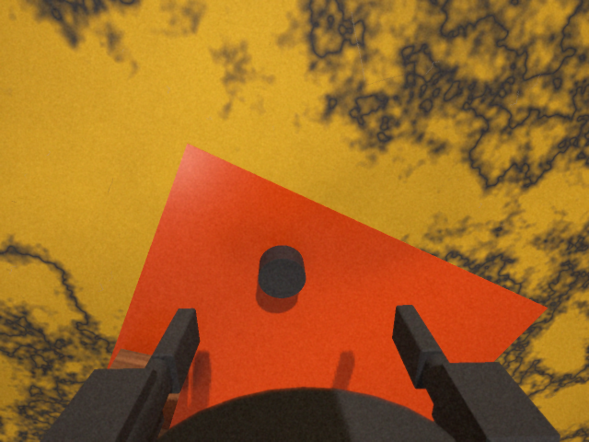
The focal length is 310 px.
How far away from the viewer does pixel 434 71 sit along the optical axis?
13.3cm

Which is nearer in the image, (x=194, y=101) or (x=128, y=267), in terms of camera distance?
(x=194, y=101)

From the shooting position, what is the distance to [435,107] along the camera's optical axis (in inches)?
5.47

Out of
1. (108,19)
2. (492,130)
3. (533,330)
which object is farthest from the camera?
(533,330)

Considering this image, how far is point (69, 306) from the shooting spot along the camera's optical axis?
0.17 m

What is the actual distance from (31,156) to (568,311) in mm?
313

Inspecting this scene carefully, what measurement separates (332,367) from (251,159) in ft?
0.49

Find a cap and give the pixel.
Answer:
(282, 272)

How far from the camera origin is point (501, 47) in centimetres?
13.0

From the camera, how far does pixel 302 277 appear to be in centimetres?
15.6

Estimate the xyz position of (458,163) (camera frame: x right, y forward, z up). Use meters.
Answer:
(0.081, 0.151, 0.028)

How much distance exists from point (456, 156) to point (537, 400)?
0.709 feet

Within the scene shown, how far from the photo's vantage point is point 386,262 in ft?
0.56

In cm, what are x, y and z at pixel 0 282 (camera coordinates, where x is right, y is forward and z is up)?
(-15.7, 16.3, -3.3)

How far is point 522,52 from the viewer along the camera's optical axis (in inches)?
5.19

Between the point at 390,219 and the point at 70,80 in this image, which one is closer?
the point at 70,80

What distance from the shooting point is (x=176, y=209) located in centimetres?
15.1

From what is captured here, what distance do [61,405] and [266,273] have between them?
179 millimetres
